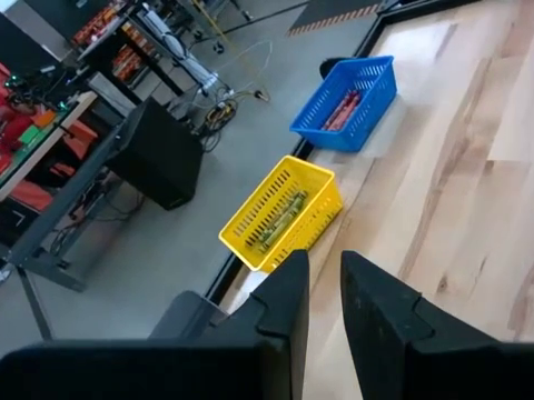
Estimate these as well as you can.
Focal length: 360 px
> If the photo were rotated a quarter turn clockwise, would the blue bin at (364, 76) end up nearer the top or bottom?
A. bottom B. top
A
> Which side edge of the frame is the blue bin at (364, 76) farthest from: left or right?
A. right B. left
B
